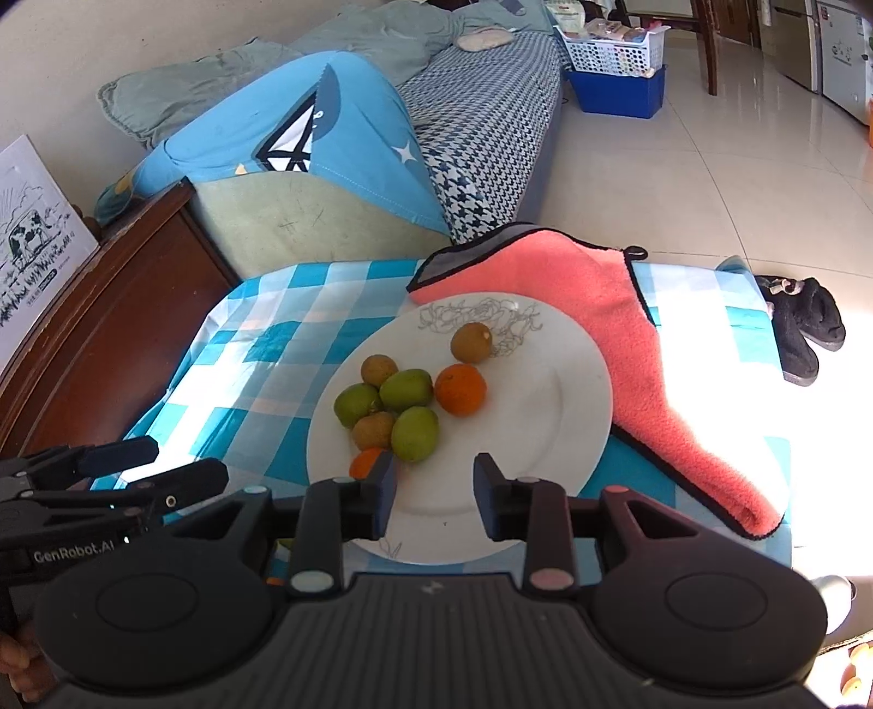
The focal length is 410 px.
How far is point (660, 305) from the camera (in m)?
0.274
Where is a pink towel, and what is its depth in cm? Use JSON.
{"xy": [589, 281], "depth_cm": 27.1}
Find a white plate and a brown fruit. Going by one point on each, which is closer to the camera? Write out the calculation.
White plate: pixel (544, 419), depth ≈ 23.5 cm
Brown fruit: pixel (471, 343), depth ≈ 27.9 cm
Comparison: 23.5 < 27.9
Closer to the camera: white plate
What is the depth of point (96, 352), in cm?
34.0
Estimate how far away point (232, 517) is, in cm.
7.9
